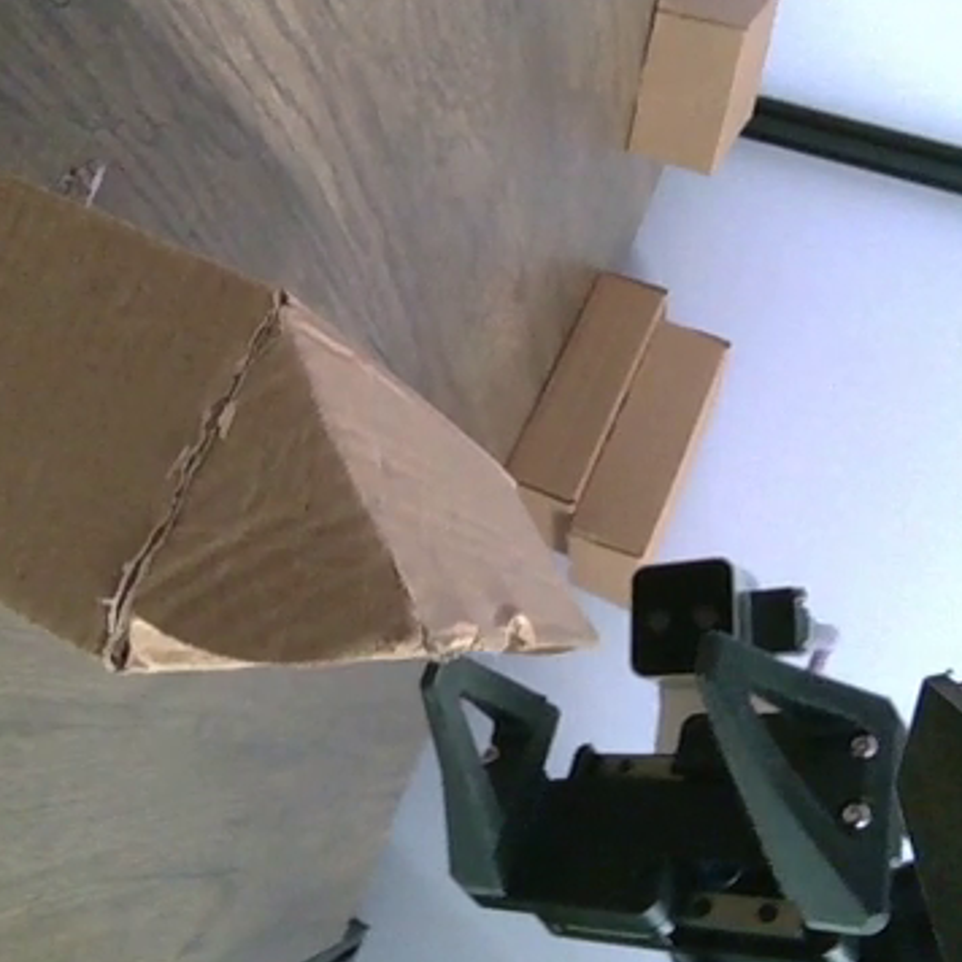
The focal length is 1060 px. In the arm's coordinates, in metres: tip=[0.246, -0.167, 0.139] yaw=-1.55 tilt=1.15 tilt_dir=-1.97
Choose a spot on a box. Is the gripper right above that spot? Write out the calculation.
Box: at (95, 422)
Where the gripper would land: left of the image
Offset right in the image ≈ 0.024 m
Offset up in the image ≈ -0.011 m
Image right, in the arm's axes = (cos(yaw), sin(yaw)) = (cos(-1.55), sin(-1.55)) = (0.021, -1.000)
Image up, in the arm's axes = (-sin(yaw), cos(yaw)) = (1.000, 0.021)
Move = offset right * image right + offset up * image up = 0.024 * (0.021, -1.000) + (-0.011) * (1.000, 0.021) = (-0.010, -0.024) m
New position = tip + move = (0.246, -0.167) + (-0.010, -0.024) = (0.236, -0.191) m
Length of the move = sqrt((-0.010)^2 + (-0.024)^2) = 0.026 m
Lined up (within 0.02 m)? 0.026 >= 0.02, so no
